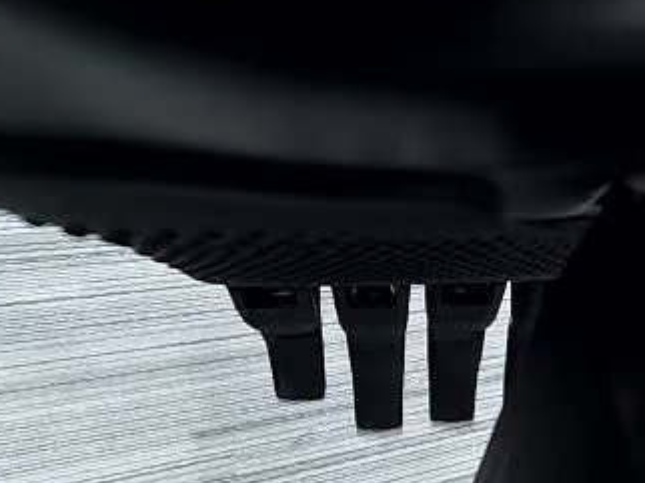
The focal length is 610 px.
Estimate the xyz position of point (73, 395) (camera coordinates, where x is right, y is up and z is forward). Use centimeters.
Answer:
(-23.9, -15.2, 61.9)

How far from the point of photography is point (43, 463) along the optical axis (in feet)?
1.942

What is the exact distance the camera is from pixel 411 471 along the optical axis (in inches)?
23.97

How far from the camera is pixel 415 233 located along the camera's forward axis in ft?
0.232

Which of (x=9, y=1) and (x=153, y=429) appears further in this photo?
(x=153, y=429)

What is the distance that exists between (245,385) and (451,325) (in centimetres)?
53.1

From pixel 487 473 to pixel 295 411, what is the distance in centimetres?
58.2

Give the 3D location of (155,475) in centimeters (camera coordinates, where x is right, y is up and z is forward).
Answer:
(-16.2, -22.8, 59.3)

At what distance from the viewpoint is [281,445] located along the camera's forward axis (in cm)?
61.3

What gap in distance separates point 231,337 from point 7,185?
60.3 centimetres

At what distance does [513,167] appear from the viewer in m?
0.058

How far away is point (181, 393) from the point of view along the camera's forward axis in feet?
2.057

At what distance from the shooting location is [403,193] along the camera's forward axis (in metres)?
0.063

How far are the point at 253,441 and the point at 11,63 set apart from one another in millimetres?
598

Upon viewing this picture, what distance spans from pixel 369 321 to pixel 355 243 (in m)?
0.064

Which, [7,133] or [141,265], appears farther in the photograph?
[141,265]

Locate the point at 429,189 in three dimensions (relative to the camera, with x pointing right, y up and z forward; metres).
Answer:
(0.011, 0.005, 0.062)

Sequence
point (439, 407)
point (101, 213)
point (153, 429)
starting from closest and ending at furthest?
point (101, 213)
point (439, 407)
point (153, 429)

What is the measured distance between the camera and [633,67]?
0.050 m

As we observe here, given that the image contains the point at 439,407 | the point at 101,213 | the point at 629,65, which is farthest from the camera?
the point at 439,407

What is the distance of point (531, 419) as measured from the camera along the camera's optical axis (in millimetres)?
61

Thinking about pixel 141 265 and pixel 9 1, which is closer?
pixel 9 1

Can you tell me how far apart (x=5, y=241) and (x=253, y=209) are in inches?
26.67
